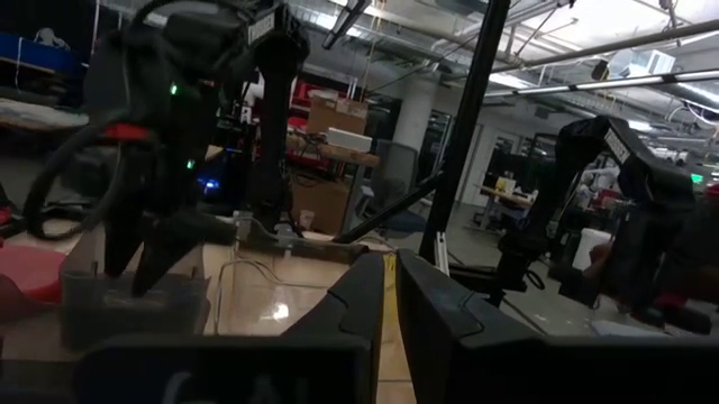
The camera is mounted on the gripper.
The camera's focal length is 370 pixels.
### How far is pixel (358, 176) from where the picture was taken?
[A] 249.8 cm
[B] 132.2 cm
A

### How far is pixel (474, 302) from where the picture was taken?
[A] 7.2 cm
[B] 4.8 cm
A

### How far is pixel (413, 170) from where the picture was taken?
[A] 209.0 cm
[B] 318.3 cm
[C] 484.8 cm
B

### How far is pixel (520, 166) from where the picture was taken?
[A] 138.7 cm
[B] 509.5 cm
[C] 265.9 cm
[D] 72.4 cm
B

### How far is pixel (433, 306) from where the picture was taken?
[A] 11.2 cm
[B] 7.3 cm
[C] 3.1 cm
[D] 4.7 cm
B

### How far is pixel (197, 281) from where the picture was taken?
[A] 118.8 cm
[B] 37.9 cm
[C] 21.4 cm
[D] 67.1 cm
B

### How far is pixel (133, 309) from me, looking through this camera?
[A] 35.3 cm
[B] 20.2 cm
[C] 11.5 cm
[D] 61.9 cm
A

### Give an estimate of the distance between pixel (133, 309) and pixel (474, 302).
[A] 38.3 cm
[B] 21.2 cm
A

